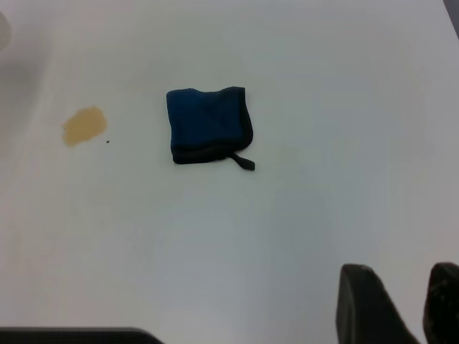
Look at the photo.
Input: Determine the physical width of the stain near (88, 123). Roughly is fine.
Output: 6 cm
